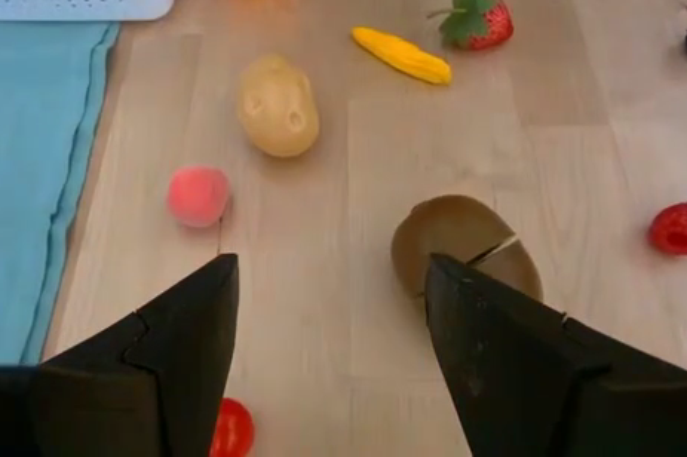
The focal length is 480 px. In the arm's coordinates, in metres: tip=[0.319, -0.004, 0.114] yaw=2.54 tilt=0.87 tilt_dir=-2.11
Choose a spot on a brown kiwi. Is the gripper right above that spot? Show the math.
Brown kiwi: pixel (451, 226)
Going straight down, the gripper lands at: (322, 371)
Gap right in the picture ≈ 0.053 m
Gap up in the picture ≈ 0.047 m
Picture right, in the arm's axes = (cos(yaw), sin(yaw)) = (cos(2.54), sin(2.54)) = (-0.824, 0.566)
Picture up, in the arm's axes = (-sin(yaw), cos(yaw)) = (-0.566, -0.824)
Move = gap right * picture right + gap up * picture up = 0.053 * (-0.824, 0.566) + 0.047 * (-0.566, -0.824) = (-0.070, -0.009) m
Goal = tip + move = (0.319, -0.004) + (-0.070, -0.009) = (0.249, -0.013) m
Length of the move = sqrt((-0.070)^2 + (-0.009)^2) = 0.071 m
Lined up (within 0.02 m)? 0.071 >= 0.02, so no
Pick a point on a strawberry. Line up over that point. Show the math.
Strawberry: pixel (478, 24)
Going straight down, the gripper lands at: (322, 371)
Gap right in the picture ≈ 0.092 m
Gap up in the picture ≈ 0.176 m
Picture right, in the arm's axes = (cos(yaw), sin(yaw)) = (cos(2.54), sin(2.54)) = (-0.824, 0.566)
Picture up, in the arm's axes = (-sin(yaw), cos(yaw)) = (-0.566, -0.824)
Move = gap right * picture right + gap up * picture up = 0.092 * (-0.824, 0.566) + 0.176 * (-0.566, -0.824) = (-0.175, -0.093) m
Goal = tip + move = (0.319, -0.004) + (-0.175, -0.093) = (0.144, -0.097) m
Length of the move = sqrt((-0.175)^2 + (-0.093)^2) = 0.198 m
Lined up before moving (within 0.02 m)? 0.198 >= 0.02, so no
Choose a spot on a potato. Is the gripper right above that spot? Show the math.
Potato: pixel (278, 113)
Going straight down, the gripper lands at: (322, 371)
Gap right in the picture ≈ -0.018 m
Gap up in the picture ≈ 0.116 m
Picture right, in the arm's axes = (cos(yaw), sin(yaw)) = (cos(2.54), sin(2.54)) = (-0.824, 0.566)
Picture up, in the arm's axes = (-sin(yaw), cos(yaw)) = (-0.566, -0.824)
Move = gap right * picture right + gap up * picture up = -0.018 * (-0.824, 0.566) + 0.116 * (-0.566, -0.824) = (-0.051, -0.106) m
Goal = tip + move = (0.319, -0.004) + (-0.051, -0.106) = (0.268, -0.110) m
Length of the move = sqrt((-0.051)^2 + (-0.106)^2) = 0.118 m
Lined up (within 0.02 m)? 0.118 >= 0.02, so no
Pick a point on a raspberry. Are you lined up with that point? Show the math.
Raspberry: pixel (683, 232)
Going straight down, the gripper lands at: (322, 371)
Gap right in the picture ≈ 0.162 m
Gap up in the picture ≈ 0.054 m
Picture right, in the arm's axes = (cos(yaw), sin(yaw)) = (cos(2.54), sin(2.54)) = (-0.824, 0.566)
Picture up, in the arm's axes = (-sin(yaw), cos(yaw)) = (-0.566, -0.824)
Move = gap right * picture right + gap up * picture up = 0.162 * (-0.824, 0.566) + 0.054 * (-0.566, -0.824) = (-0.164, 0.047) m
Goal = tip + move = (0.319, -0.004) + (-0.164, 0.047) = (0.155, 0.043) m
Length of the move = sqrt((-0.164)^2 + 0.047^2) = 0.171 m
Lined up (within 0.02 m)? 0.171 >= 0.02, so no
